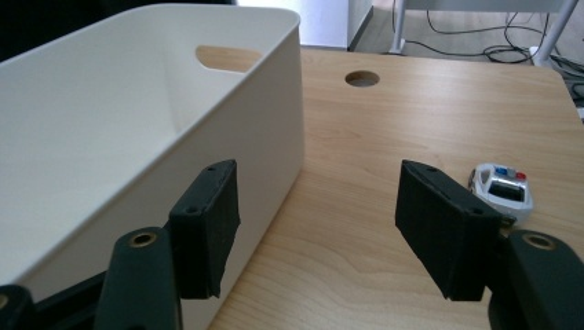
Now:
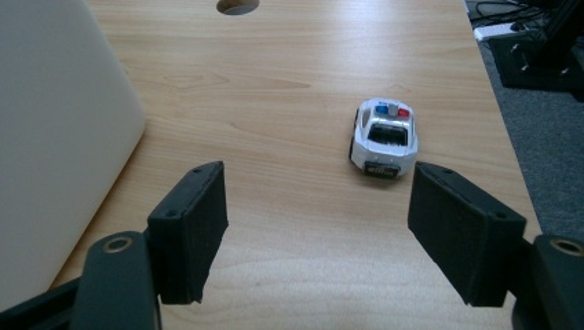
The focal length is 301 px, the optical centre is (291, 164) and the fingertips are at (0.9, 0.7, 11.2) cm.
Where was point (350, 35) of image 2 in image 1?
[460, 110]
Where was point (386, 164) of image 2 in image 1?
[504, 214]
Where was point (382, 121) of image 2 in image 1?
[501, 180]
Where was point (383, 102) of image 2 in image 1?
[497, 166]
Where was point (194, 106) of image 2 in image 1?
[334, 152]
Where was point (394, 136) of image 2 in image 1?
[511, 193]
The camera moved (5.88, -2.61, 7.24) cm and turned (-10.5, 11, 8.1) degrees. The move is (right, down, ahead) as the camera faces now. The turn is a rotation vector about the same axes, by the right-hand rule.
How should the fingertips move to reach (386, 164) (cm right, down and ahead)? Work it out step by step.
Same point in image 1: (504, 214)
Lens distortion: small
Corrected for the turn = (504, 214) rotated by (10.5, -11, -8.1) degrees = (427, 133)
Parallax in x = 427 − 386 = 41 px
Pixels from centre = 427 − 291 = 136 px
Depth = (focal length × move right − pixels from centre × move ahead) / parallax = (301 × 5.88 − 136 × 7.24) / 41 = (1769.88 − 984.64) / 41 = 785.24 / 41 = 19.2 cm
Right of the camera = (x − centre x) × depth / focal length = (386 − 291) × 19.2 / 301 = 6.1 cm
Down from the camera = (y − centre y) × depth / focal length = (164 − 164) × 19.2 / 301 = 0.0 cm
Offset = (right, down, depth) − fingertips = (6.1, 0.0, 19.2) − (0.9, 0.7, 11.2) = (5.2, -0.7, 8.0) cm
Between the fingers? no
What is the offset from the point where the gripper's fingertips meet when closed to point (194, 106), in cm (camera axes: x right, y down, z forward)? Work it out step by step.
Same point in image 1: (334, 152)
Lens distortion: small
Corrected for the turn = (334, 152) rotated by (10.5, -11, -8.1) degrees = (270, 94)
Parallax in x = 270 − 194 = 76 px
Pixels from centre = 270 − 291 = -21 px
Depth = (focal length × move right − pixels from centre × move ahead) / parallax = (301 × 5.88 − (-21) × 7.24) / 76 = (1769.88 − (-152.04)) / 76 = 1921.92 / 76 = 25.3 cm
Right of the camera = (x − centre x) × depth / focal length = (194 − 291) × 25.3 / 301 = -8.2 cm
Down from the camera = (y − centre y) × depth / focal length = (106 − 164) × 25.3 / 301 = -4.9 cm
Offset = (right, down, depth) − fingertips = (-8.2, -4.9, 25.3) − (0.9, 0.7, 11.2) = (-9.1, -5.6, 14.1) cm
Between the fingers? no
